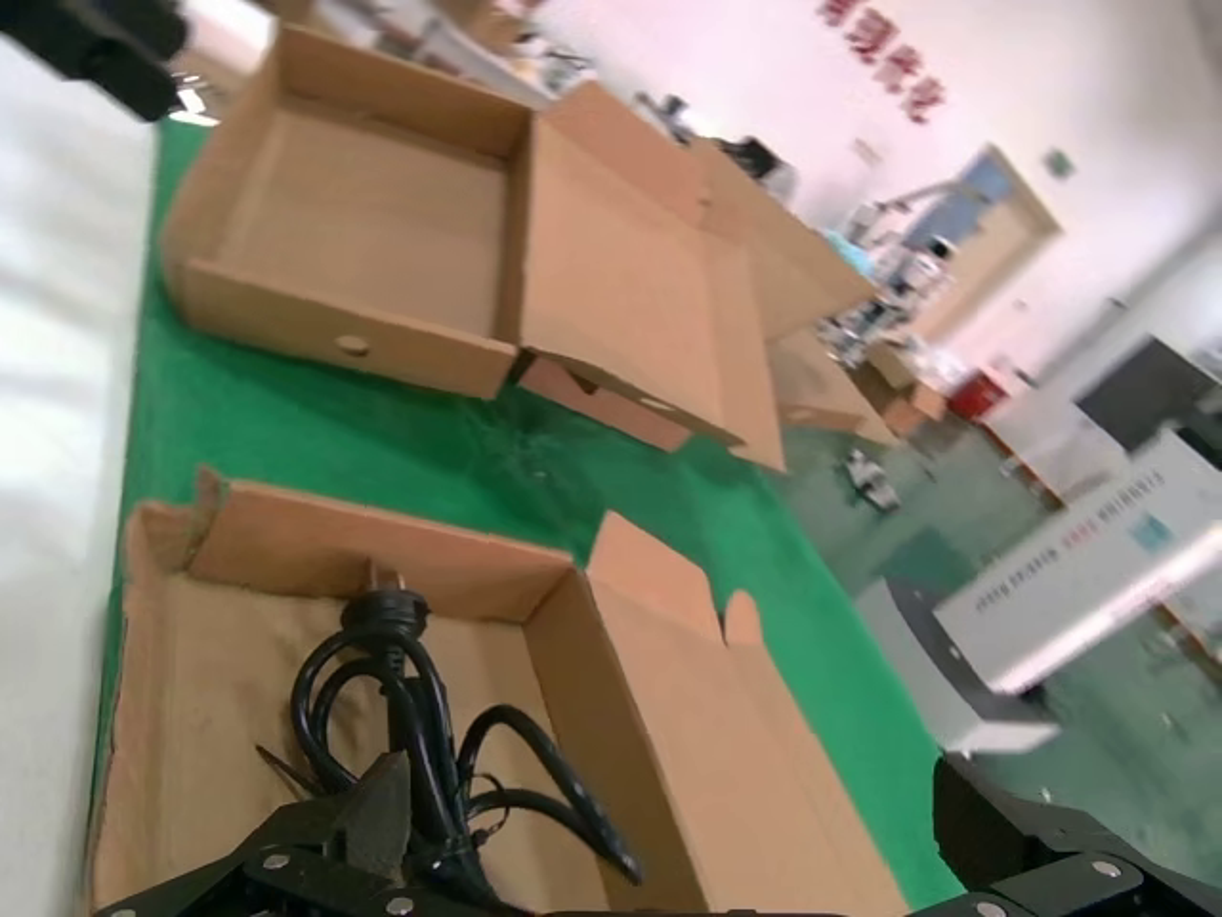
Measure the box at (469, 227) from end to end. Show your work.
Actual size ~ 42.4 cm
Opposite edges: (191, 171), (749, 284)
Size in the image = sqrt((749 - 191)**2 + (284 - 171)**2) = 569 px
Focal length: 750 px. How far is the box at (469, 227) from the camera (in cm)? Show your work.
Distance = focal length * actual size / size in the image = 750 * 42.4 / 569 = 55.9 cm
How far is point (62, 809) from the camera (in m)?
0.230
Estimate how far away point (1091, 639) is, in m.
2.116
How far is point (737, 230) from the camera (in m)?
0.683
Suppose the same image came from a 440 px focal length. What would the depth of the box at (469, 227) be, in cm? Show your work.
Distance = focal length * actual size / size in the image = 440 * 42.4 / 569 = 32.8 cm
